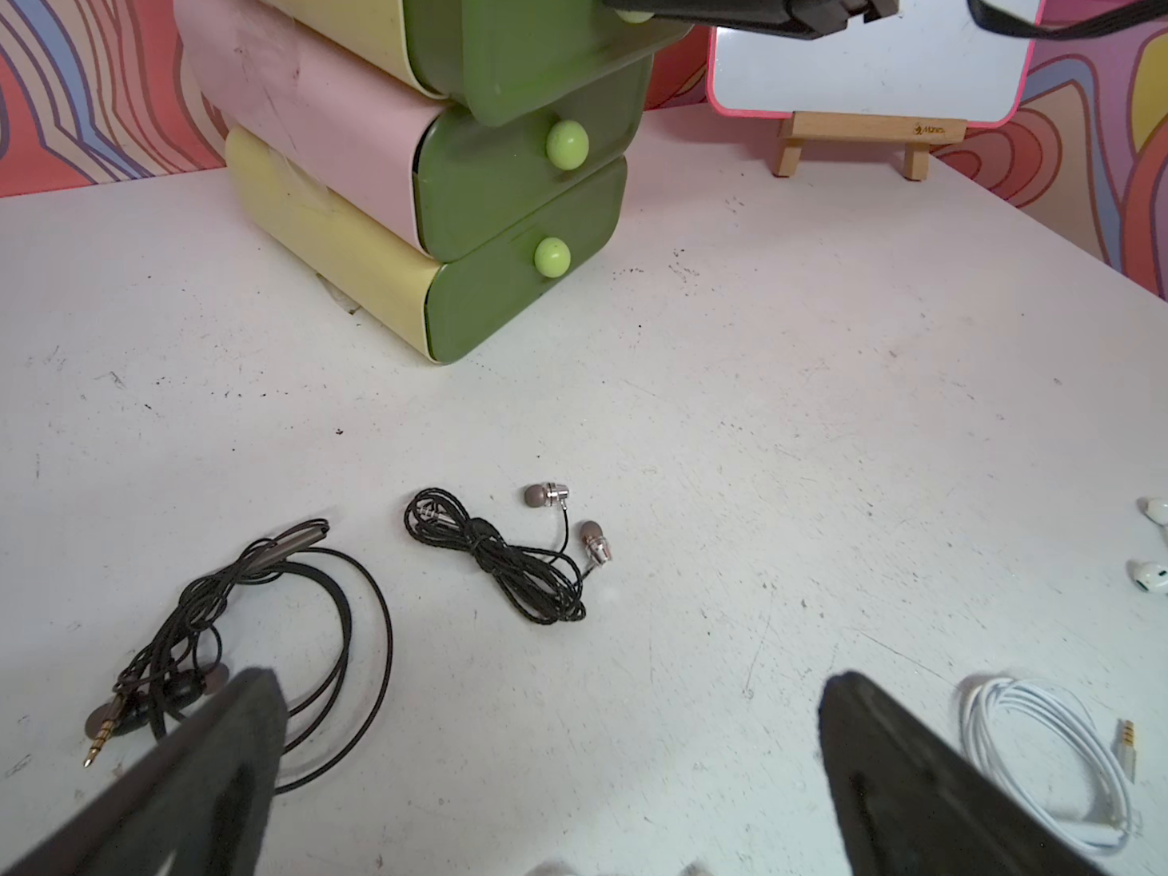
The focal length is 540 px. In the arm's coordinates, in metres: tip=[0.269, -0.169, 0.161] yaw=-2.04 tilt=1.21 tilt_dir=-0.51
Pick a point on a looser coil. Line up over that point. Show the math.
Looser coil: pixel (257, 641)
Spot straight below the gripper: (521, 820)
Gap right in the picture ≈ -0.118 m
Gap up in the picture ≈ 0.058 m
Picture right, in the arm's axes = (cos(yaw), sin(yaw)) = (cos(-2.04), sin(-2.04)) = (-0.452, -0.892)
Picture up, in the arm's axes = (-sin(yaw), cos(yaw)) = (0.892, -0.452)
Move = gap right × picture right + gap up × picture up = -0.118 × (-0.452, -0.892) + 0.058 × (0.892, -0.452) = (0.105, 0.079) m
Goal = tip + move = (0.269, -0.169) + (0.105, 0.079) = (0.374, -0.090) m
Distance to move = √(0.105² + 0.079²) = 0.131 m
Lined up already (within 0.02 m)? 0.131 ≥ 0.02, so no
